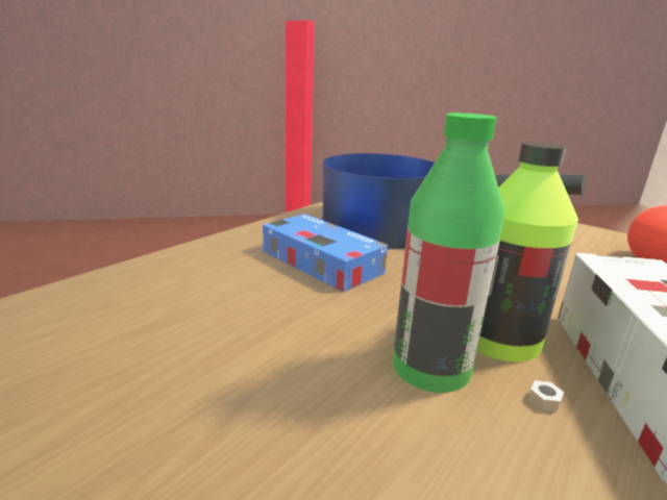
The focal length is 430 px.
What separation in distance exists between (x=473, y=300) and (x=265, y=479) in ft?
0.554

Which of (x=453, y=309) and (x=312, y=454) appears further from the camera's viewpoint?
(x=453, y=309)

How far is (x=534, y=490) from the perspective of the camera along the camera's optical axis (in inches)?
9.49

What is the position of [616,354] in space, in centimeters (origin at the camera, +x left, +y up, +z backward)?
(-20.5, -7.6, -30.9)

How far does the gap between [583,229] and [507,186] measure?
43.0 cm

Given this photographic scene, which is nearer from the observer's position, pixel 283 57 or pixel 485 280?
pixel 485 280

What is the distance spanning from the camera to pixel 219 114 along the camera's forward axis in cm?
256.6

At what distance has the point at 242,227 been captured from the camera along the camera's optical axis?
61.3 cm

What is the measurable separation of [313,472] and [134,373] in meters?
0.158

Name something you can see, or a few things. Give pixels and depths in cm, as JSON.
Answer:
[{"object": "bottle", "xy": [528, 255], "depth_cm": 31.4}, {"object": "nut", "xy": [549, 397], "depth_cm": 29.7}, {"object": "box", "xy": [325, 251], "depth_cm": 45.2}]

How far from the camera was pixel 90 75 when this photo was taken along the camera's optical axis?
2348 millimetres

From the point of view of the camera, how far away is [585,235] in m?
0.642

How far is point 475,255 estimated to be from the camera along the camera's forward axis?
27.0cm

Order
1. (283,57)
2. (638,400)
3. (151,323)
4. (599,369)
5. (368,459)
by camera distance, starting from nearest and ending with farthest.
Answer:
(368,459) → (638,400) → (599,369) → (151,323) → (283,57)

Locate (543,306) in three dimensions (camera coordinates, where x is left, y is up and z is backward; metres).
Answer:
(-0.163, -0.044, -0.332)

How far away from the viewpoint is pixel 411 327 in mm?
304

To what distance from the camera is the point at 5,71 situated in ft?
7.411

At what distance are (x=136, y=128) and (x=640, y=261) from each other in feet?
8.714
